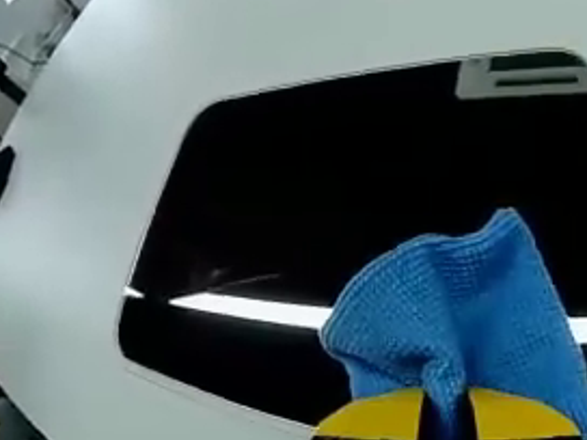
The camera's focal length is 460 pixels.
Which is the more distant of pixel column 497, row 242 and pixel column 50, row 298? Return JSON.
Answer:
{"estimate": "pixel column 50, row 298"}
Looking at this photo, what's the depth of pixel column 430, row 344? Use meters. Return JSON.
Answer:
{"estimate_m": 0.106}
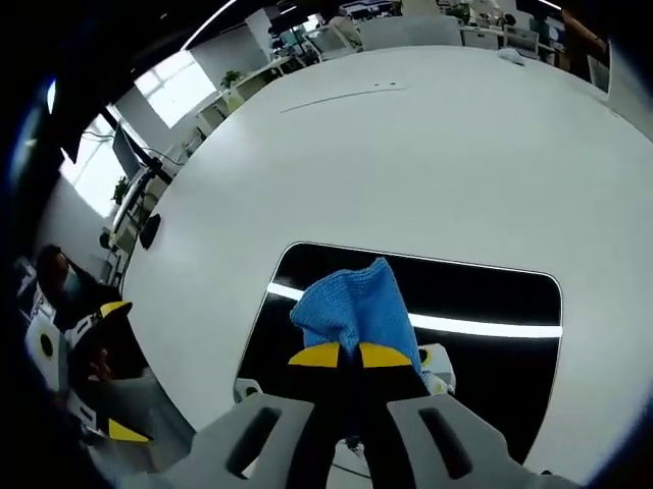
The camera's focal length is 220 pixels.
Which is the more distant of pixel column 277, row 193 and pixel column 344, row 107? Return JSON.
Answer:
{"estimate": "pixel column 344, row 107"}
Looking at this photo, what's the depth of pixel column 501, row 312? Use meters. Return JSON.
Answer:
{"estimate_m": 0.105}
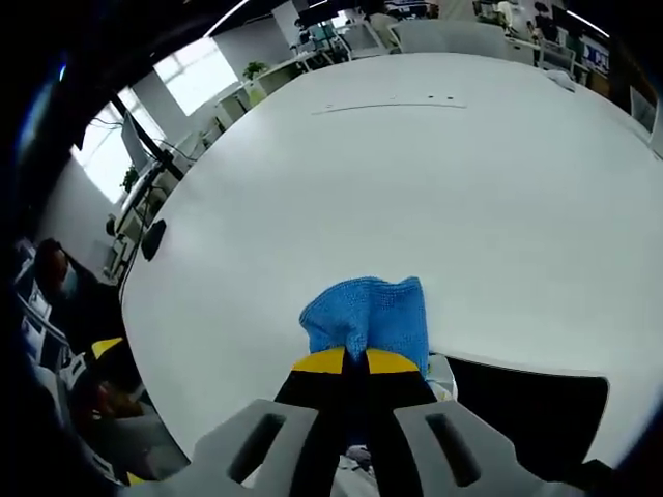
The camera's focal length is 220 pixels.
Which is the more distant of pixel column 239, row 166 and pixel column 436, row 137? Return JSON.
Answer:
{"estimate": "pixel column 239, row 166"}
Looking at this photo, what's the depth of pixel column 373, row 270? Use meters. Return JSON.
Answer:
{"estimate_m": 0.166}
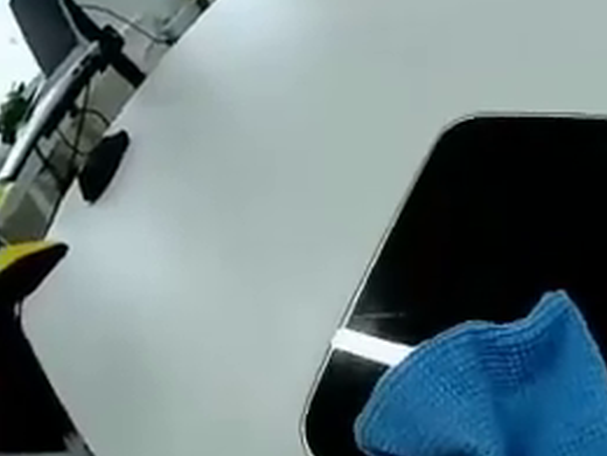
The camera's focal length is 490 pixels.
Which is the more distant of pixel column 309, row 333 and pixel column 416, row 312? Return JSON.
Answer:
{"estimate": "pixel column 309, row 333"}
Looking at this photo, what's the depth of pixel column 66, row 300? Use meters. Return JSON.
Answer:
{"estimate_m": 0.441}
